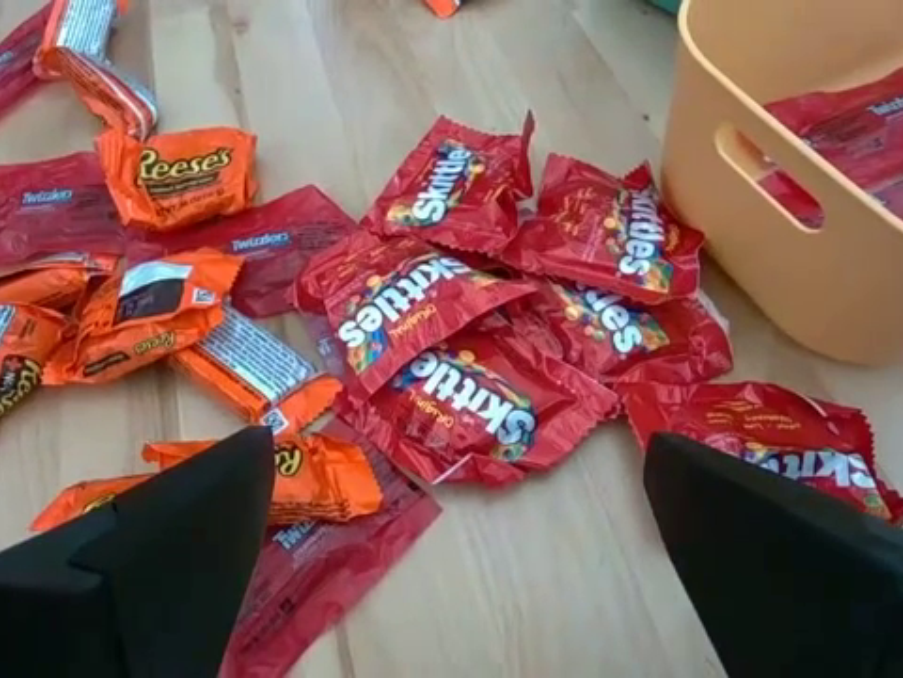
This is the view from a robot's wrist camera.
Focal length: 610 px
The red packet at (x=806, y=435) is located fifteen centimetres from the end effector's fingertips.
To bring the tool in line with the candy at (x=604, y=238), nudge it right.
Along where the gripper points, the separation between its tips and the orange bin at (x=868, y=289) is eight centimetres.
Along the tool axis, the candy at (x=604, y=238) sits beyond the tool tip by fourteen centimetres.
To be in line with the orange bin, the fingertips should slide thirteen centimetres right.
